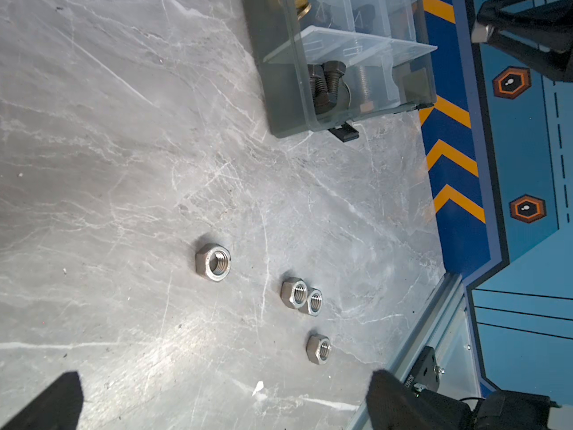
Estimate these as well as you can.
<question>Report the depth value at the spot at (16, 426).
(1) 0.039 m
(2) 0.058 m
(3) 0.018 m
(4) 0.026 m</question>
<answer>2</answer>
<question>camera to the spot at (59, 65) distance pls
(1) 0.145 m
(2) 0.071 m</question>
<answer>1</answer>
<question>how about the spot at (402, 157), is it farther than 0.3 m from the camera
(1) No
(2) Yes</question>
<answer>2</answer>
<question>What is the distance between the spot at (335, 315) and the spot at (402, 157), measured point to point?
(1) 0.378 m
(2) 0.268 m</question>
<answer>2</answer>
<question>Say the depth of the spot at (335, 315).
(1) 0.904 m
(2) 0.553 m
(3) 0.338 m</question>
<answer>3</answer>
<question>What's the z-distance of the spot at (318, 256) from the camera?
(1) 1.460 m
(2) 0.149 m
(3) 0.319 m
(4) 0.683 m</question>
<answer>3</answer>
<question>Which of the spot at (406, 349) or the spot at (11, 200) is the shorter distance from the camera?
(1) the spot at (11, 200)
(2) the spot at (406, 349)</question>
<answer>1</answer>
